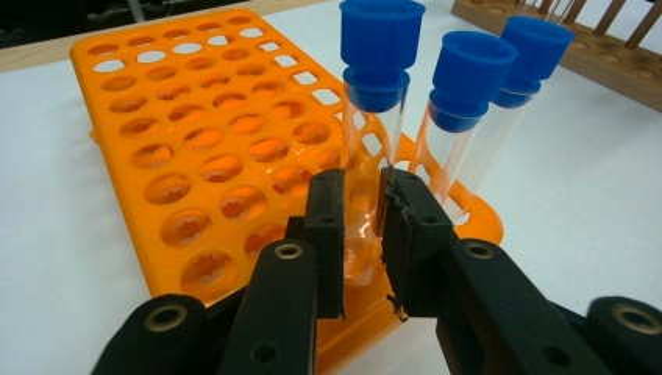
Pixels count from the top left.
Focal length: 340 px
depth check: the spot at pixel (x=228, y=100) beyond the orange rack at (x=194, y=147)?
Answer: yes
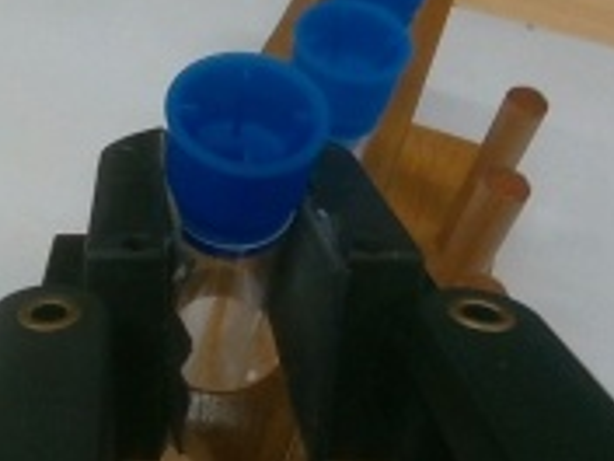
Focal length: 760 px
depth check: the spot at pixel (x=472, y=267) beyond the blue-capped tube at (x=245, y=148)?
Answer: yes
